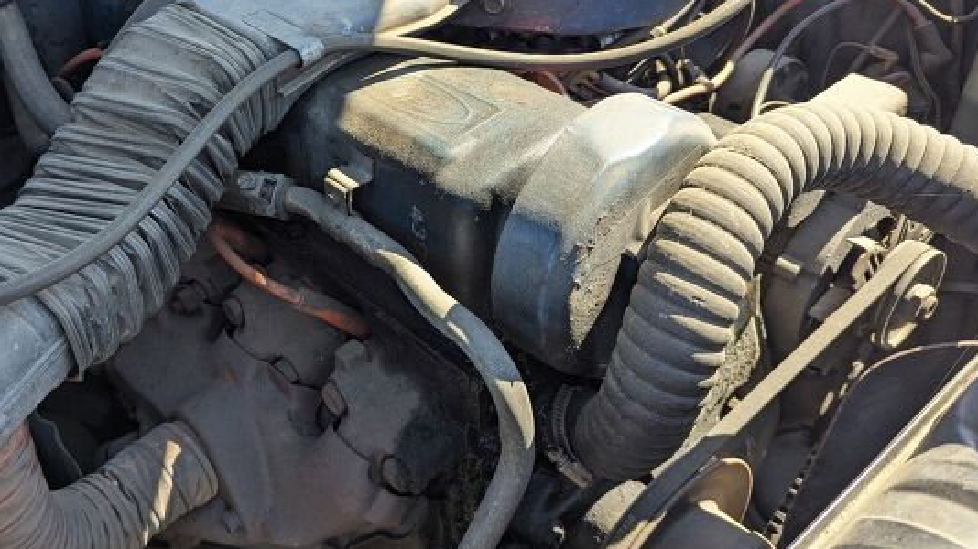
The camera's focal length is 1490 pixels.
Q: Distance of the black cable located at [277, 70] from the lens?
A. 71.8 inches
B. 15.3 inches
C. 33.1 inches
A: C
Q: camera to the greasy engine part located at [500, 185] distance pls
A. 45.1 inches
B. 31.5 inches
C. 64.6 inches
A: B
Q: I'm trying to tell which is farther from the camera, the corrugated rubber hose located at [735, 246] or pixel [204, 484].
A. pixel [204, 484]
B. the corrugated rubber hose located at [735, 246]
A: A
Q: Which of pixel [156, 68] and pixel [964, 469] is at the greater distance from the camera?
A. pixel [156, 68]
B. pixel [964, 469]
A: A
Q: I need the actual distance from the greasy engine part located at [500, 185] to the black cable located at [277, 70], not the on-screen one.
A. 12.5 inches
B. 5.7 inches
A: B
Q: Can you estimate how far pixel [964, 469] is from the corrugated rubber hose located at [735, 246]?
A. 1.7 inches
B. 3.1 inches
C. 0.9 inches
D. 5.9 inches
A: D
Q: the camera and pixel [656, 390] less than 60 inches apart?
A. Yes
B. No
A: A
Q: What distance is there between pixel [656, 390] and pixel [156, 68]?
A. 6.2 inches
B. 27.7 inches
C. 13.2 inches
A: C
